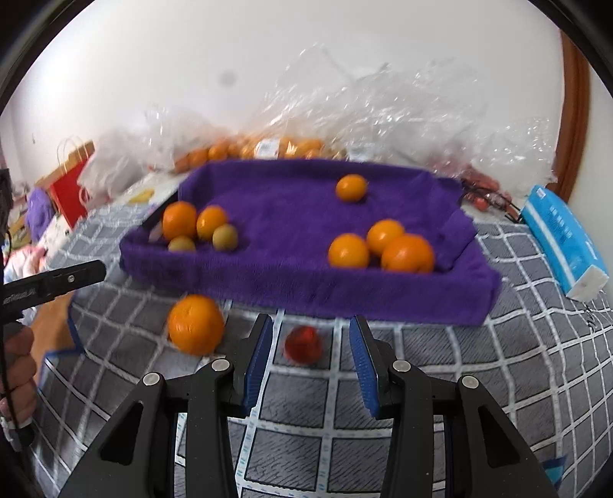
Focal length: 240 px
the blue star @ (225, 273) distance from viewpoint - blue star not found
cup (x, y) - not in this picture
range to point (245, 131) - 40.4 cm
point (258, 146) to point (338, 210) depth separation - 12.7 cm
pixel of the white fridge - white fridge not found
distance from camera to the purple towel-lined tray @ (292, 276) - 15.2 cm
